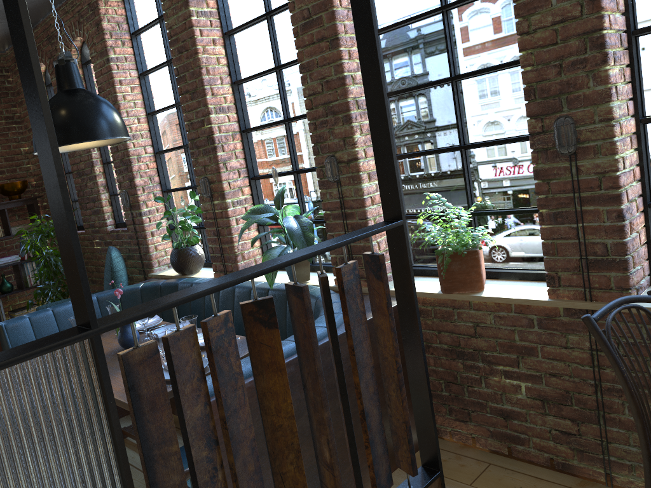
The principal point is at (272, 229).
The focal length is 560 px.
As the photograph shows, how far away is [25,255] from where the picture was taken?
242 inches

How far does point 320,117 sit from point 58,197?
2.50 meters

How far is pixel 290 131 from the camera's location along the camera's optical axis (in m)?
3.70

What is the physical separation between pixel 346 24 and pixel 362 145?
25.1 inches

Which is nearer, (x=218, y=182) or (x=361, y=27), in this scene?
(x=361, y=27)

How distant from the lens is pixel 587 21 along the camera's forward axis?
2060mm

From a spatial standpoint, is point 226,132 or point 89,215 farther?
point 89,215

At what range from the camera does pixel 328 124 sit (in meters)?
3.07

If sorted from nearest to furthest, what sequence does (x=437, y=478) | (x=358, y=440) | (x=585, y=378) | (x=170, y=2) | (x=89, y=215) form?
(x=437, y=478), (x=585, y=378), (x=358, y=440), (x=170, y=2), (x=89, y=215)

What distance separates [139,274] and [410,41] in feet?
10.5

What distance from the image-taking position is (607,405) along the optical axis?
2.30 meters

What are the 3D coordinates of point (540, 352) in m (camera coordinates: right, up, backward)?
(1.18, -0.54, -2.46)

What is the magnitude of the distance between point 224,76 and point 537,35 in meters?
2.23

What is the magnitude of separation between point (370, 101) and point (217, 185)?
2.77 metres

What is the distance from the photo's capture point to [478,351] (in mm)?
2701

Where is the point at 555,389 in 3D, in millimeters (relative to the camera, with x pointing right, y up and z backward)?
(1245, -702, -2461)

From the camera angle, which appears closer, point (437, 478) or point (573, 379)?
point (437, 478)

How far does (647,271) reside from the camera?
7.49ft

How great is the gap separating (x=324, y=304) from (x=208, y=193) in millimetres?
2980

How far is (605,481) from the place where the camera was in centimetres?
238

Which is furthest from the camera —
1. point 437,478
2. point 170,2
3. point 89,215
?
point 89,215

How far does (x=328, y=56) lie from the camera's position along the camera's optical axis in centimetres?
297

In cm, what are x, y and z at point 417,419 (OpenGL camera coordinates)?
(34, -45, -131)
